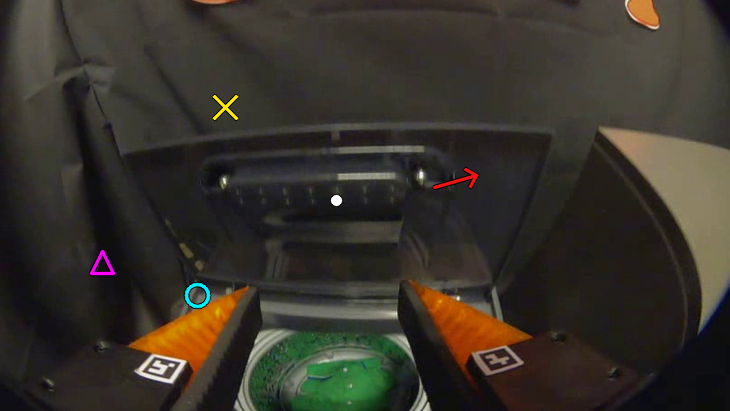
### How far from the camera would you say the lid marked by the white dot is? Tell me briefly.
About 22.3 cm from the camera.

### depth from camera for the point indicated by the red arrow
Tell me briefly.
About 22.4 cm.

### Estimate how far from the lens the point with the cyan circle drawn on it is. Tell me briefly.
It's about 34.3 cm away.

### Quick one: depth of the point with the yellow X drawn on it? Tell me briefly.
I'd say 54.4 cm.

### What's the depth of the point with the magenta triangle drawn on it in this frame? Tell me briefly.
Around 50.0 cm.

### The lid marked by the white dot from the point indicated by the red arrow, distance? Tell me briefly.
I get 11.4 cm.

